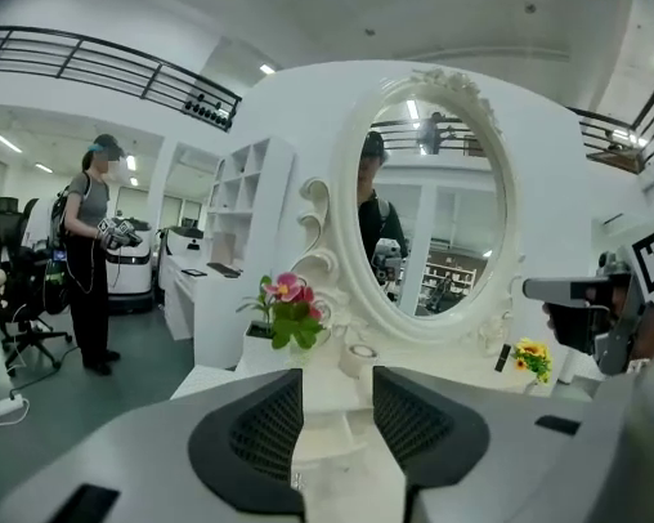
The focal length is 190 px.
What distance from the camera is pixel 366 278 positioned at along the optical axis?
343mm

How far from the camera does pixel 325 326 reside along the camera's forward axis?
32.5 centimetres

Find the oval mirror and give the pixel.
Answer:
(430, 214)

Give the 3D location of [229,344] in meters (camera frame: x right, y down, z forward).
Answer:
(-0.764, 0.635, 1.353)

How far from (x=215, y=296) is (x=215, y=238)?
753 millimetres

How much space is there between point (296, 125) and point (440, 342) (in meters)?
1.987

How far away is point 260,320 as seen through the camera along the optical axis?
10.99 inches

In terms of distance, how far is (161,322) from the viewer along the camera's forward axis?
1.719m

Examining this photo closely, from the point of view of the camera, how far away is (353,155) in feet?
1.079

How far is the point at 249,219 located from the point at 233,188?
45.0 centimetres

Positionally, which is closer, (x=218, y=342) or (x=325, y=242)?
(x=325, y=242)

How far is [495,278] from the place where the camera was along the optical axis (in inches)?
16.41

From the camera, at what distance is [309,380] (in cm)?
27.9

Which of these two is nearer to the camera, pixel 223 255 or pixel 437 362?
pixel 437 362

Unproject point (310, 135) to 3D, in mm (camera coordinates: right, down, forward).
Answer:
(-144, -1071, 1516)

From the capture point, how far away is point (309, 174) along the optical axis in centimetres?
147.0

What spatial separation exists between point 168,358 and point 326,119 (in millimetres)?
2390

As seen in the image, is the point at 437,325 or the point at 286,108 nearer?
the point at 437,325
